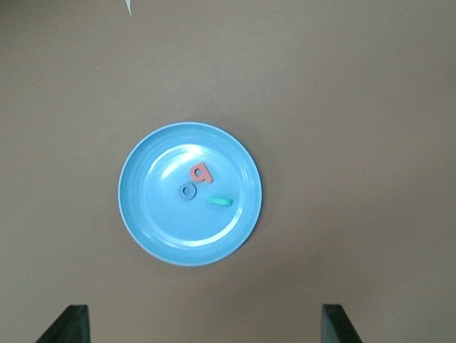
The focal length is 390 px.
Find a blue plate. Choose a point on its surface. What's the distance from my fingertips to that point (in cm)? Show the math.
Where the fingertips would meet: at (206, 313), depth ≈ 16.4 cm
Blue plate: at (189, 185), depth ≈ 55.4 cm
Ahead = object depth - fingertip depth = 55.4 - 16.4 = 39.0 cm
Right of the fingertips ≈ -4.9 cm
Down from the fingertips ≈ -3.2 cm
Total distance = √(ahead² + right² + down²) = √(39.0² + (-4.9)² + (-3.2)²) = 39.4 cm
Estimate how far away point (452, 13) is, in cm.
54.8
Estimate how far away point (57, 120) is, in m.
0.561
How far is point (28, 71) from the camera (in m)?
0.560
